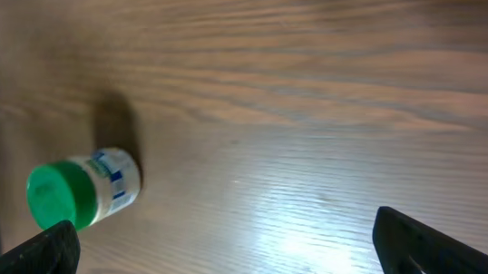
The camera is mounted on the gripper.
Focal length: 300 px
Estimate depth: the green cap. (Unit: centimetres) Roughly is fine. -> Estimated at 24cm.
With the gripper opened to 11cm, will the round container fit between the fingers? (yes/no) -> Yes
